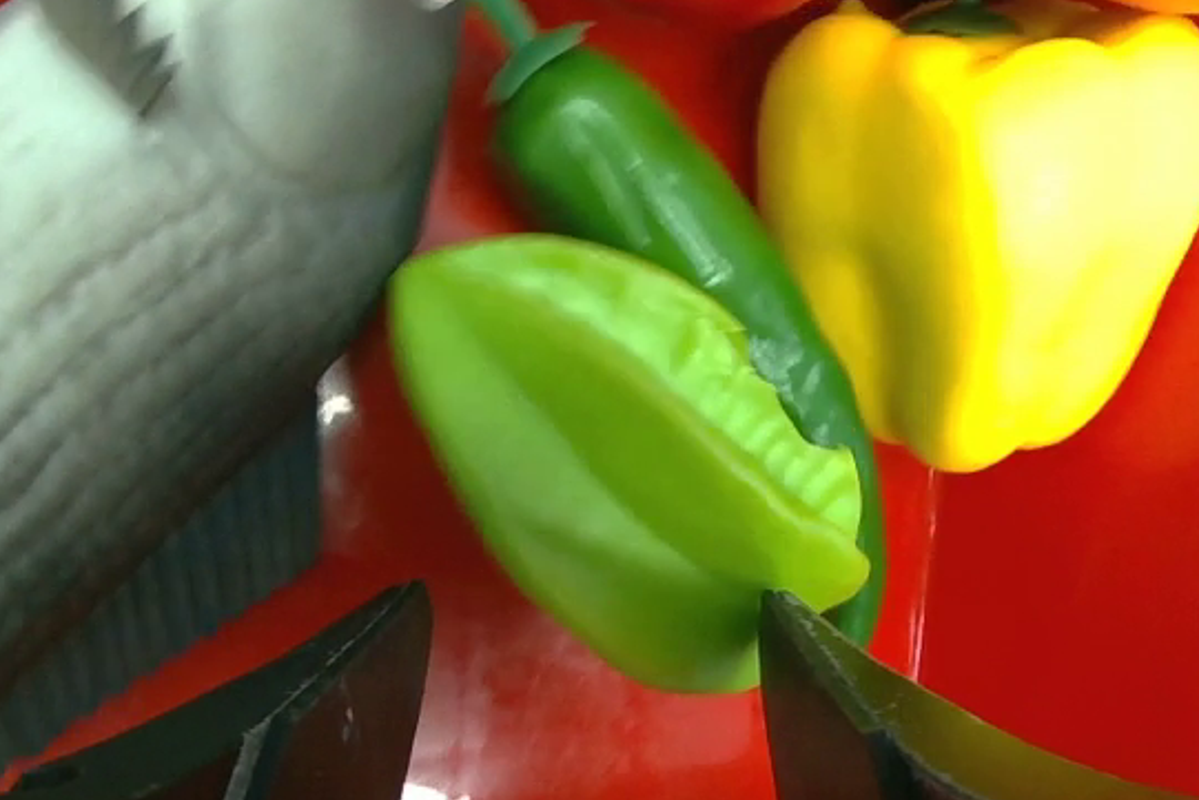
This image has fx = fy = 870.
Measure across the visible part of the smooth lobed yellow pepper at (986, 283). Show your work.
True size ≈ 8.0 cm
Endpoints: (983, 469), (992, 28)
Size in pixels = √((992 − 983)² + (469 − 28)²) = 441 px
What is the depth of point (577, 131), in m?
0.139
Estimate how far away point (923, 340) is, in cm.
15.8
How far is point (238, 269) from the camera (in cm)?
11.1
